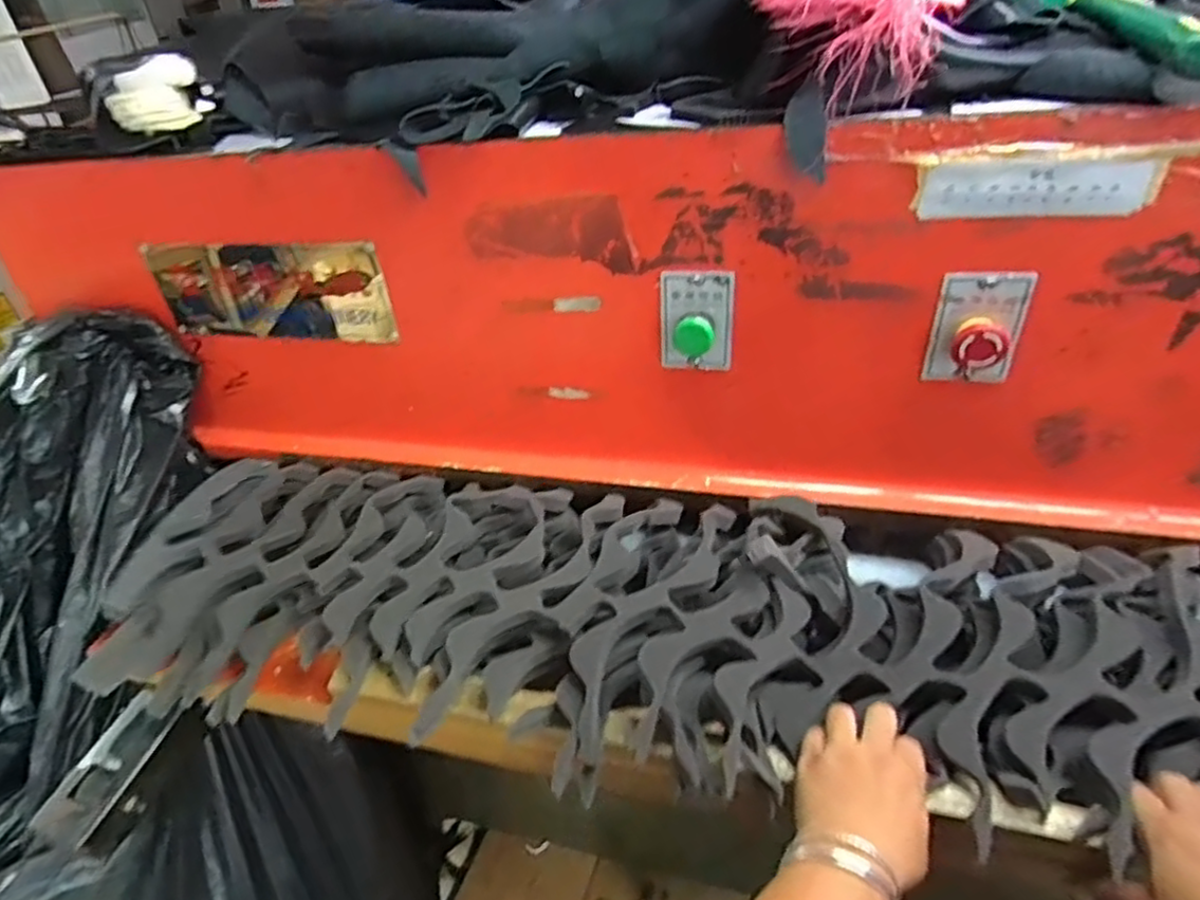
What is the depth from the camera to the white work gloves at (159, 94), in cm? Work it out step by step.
Edges: (103, 104), (214, 104)
Actual size parallel to the image plane ≈ 10.8 cm
Size in pixels = 214 - 103 = 111 px
Focal length ≈ 710 px
Distance = focal length * actual size / size in pixels = 710 * 10.8 / 111 = 69.1 cm
